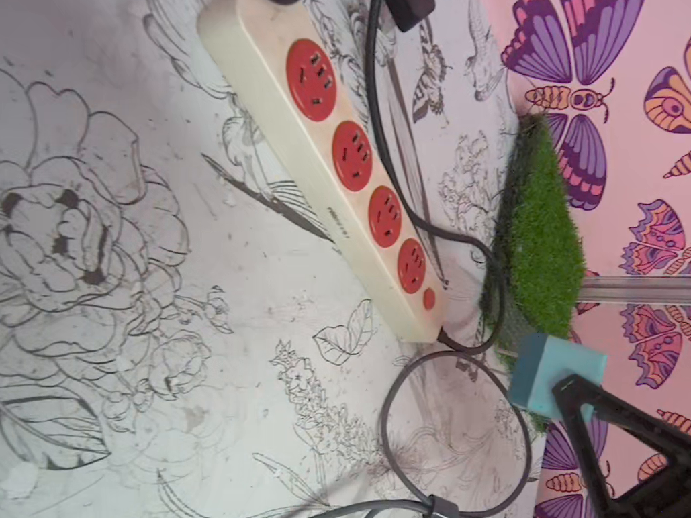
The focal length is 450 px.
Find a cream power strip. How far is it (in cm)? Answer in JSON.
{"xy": [262, 43], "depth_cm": 21.0}
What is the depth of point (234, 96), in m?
0.232
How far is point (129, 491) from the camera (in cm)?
19.8
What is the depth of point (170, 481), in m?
0.213
